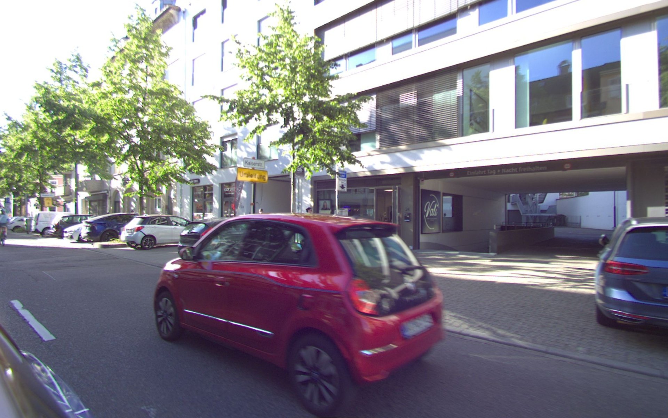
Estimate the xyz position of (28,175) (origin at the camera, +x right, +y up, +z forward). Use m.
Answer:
(-30.17, 3.21, 34.86)

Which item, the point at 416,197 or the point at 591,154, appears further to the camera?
the point at 416,197

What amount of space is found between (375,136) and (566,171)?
7154mm

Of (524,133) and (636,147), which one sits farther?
(524,133)

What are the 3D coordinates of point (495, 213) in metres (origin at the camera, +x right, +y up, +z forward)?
(10.54, -0.32, 21.93)

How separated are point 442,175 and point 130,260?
11.8m

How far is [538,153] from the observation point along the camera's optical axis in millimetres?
10334

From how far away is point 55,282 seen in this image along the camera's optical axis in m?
7.79

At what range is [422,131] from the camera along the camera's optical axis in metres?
13.0

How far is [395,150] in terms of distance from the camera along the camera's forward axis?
13490 mm

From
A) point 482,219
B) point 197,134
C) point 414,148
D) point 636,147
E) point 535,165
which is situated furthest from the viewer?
point 482,219

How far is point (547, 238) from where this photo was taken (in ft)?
62.5

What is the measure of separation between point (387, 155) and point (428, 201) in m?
2.76

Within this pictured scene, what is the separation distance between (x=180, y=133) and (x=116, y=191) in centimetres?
2204

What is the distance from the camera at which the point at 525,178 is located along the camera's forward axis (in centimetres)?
1482

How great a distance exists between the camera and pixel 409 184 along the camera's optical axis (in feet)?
45.1

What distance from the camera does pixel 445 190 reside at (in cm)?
1608

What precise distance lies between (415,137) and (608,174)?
764 centimetres

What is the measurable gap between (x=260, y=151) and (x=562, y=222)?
117 feet

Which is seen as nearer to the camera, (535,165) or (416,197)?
(535,165)

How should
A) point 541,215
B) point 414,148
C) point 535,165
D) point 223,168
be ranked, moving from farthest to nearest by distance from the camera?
point 541,215 → point 223,168 → point 414,148 → point 535,165

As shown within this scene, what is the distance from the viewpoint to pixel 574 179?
596 inches

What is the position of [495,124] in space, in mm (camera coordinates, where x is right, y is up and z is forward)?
(5505, 2681, 11439)
